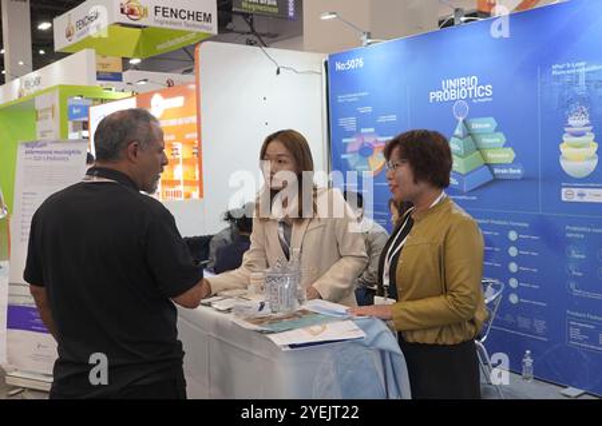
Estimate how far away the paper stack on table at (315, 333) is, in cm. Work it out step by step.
Edge pixels: (270, 340), (360, 328)
Real size ≈ 25.5 cm
Apparent size = √((360 − 270)² + (340 − 328)²) = 91 px
Focal length ≈ 620 px
Depth = focal length × real size / apparent size = 620 × 25.5 / 91 = 173.7 cm
